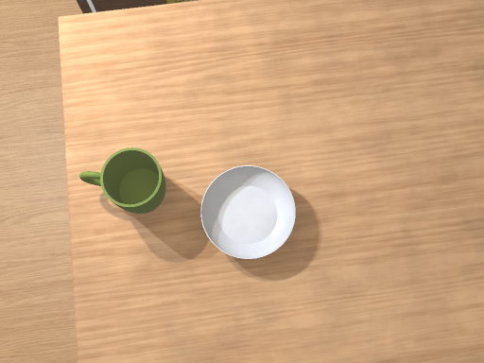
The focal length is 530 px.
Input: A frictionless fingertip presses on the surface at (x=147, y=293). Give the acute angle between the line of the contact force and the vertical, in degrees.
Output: ~0°
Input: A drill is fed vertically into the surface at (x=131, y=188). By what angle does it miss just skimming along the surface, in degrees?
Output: ~90°
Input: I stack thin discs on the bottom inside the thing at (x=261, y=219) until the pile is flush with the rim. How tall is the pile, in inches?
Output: ~1.1 in
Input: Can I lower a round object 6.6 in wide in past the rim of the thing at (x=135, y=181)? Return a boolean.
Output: false
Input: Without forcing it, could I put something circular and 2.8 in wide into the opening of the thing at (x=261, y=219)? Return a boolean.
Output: true
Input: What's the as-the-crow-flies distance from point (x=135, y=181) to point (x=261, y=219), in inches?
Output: ~7.9 in
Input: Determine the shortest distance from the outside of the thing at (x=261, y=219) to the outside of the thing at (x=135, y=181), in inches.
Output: ~2.2 in
